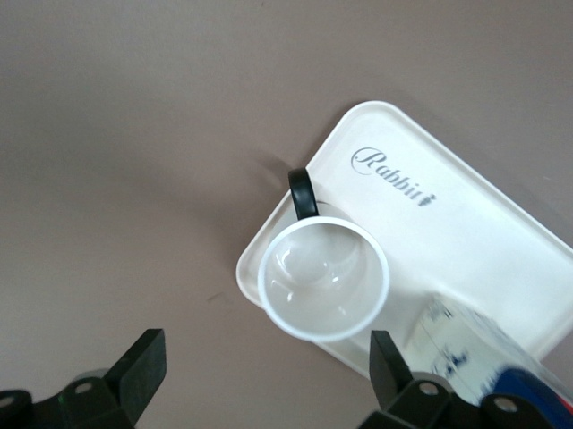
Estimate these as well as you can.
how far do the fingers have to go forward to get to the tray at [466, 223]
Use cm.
About 16.6 centimeters.
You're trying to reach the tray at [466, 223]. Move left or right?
Hmm, right.
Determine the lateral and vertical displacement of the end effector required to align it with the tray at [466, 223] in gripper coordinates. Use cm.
Move 17.6 centimeters to the right and 4.3 centimeters up.
